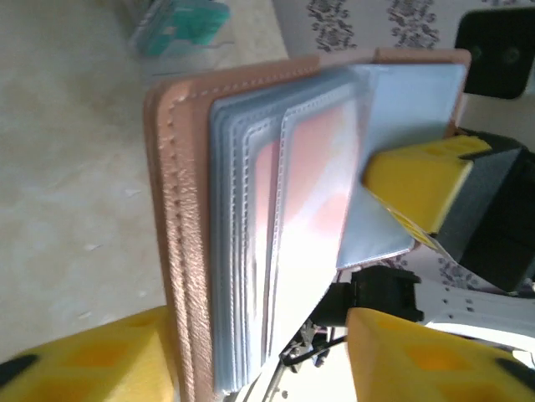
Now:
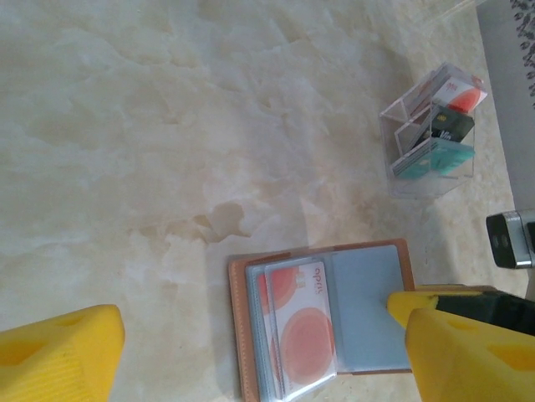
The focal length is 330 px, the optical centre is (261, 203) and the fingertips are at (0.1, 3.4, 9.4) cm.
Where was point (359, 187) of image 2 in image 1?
[85, 76]
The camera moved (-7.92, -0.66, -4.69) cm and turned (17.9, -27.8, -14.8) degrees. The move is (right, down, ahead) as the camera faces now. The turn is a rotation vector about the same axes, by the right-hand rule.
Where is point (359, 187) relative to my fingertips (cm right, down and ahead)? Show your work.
Same point in image 1: (85, 76)
Lens distortion: small
Without the rotation = (85, 76) rotated by (-17.9, 27.8, 14.8) degrees = (283, 178)
Shift in x = 283 - 359 = -76 px
Pixels from centre = 283 - 261 = 22 px
Depth = (focal length * move right - pixels from centre * move ahead) / shift = (330 * (-7.92) - 22 * (-4.69)) / (-76) = (-2613.6 - (-103.18)) / (-76) = -2510.42 / (-76) = 33.0 cm
Right of the camera = (x - centre x) * depth / focal length = (359 - 261) * 33.0 / 330 = 9.8 cm
Down from the camera = (y - centre y) * depth / focal length = (187 - 203) * 33.0 / 330 = -1.6 cm
Offset = (right, down, depth) - fingertips = (9.8, -1.6, 33.0) - (0.1, 3.4, 9.4) = (9.7, -5.0, 23.6) cm
Would the fingertips close on that exact spot? no
